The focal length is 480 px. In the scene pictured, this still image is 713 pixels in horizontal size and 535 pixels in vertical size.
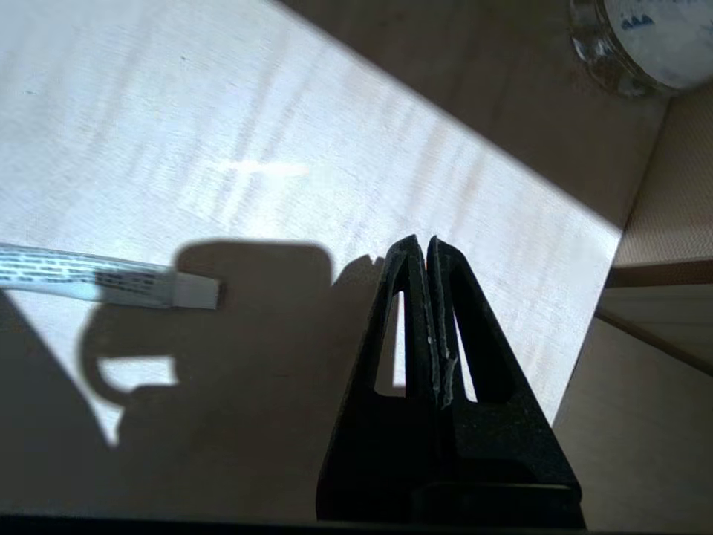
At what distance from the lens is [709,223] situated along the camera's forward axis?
6.23 inches

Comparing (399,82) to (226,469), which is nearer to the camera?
(226,469)

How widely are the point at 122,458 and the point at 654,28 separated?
223 mm

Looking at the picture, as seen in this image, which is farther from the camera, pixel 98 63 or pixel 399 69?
pixel 399 69

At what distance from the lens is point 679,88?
0.596 ft

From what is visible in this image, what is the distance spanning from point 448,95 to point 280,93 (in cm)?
6.4

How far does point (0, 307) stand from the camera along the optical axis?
0.461 ft

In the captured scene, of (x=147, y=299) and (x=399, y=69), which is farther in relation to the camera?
(x=399, y=69)

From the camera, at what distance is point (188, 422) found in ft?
0.493

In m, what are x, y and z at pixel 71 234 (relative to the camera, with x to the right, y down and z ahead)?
(-0.085, -0.010, 0.147)

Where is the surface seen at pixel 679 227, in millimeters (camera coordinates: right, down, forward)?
(120, -15, 171)

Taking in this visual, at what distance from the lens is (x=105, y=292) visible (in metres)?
0.147

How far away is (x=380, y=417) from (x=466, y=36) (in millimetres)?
163

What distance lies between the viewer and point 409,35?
0.181 meters

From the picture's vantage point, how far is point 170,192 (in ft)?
0.508

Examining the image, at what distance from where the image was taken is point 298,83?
16.8 centimetres

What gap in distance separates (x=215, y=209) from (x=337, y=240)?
0.136 ft
